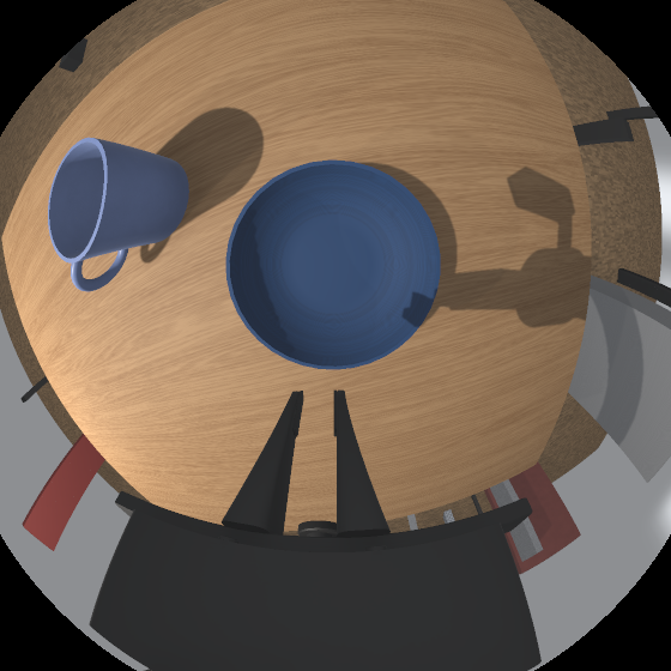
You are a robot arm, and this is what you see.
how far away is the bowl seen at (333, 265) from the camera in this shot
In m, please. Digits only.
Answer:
0.179
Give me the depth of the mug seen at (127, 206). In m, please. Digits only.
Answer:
0.091
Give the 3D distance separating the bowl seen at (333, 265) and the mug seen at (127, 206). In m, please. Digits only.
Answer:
0.151
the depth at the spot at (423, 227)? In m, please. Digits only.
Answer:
0.143
